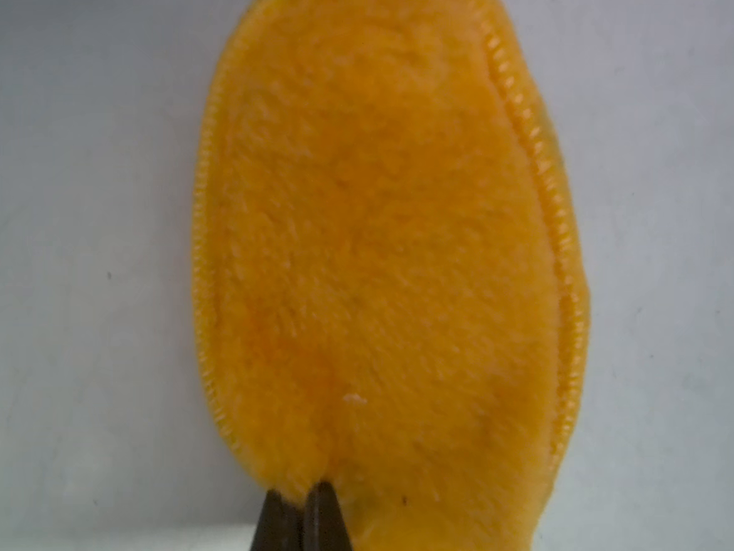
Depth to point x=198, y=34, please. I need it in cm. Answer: The camera is 7.4cm from point x=198, y=34.
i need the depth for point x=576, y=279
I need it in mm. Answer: 104mm.
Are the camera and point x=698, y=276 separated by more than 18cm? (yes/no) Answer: No.
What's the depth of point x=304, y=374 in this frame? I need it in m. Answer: Maybe 0.089m.
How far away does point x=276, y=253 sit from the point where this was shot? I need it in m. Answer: I'd estimate 0.083m.
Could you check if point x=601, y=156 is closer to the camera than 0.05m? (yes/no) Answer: No.
